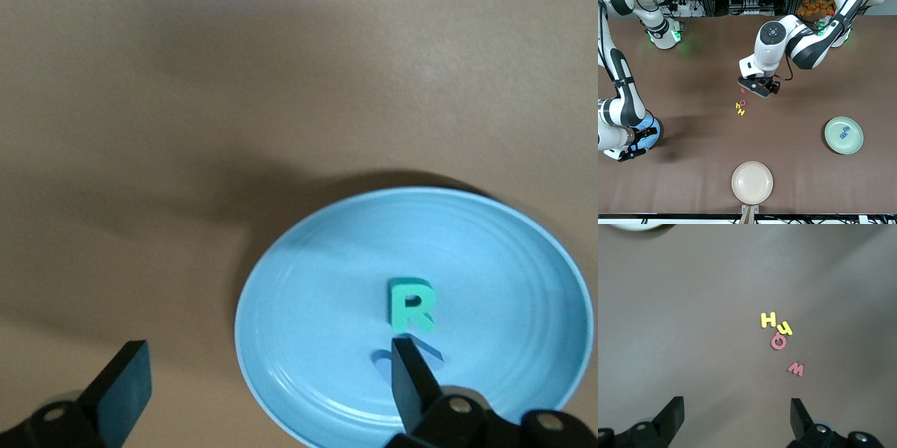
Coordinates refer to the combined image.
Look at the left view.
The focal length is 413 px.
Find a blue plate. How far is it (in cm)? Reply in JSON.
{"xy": [318, 333], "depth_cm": 25.6}
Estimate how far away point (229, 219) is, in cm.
24.0
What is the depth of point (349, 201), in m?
0.20
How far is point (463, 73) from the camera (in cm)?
20.3
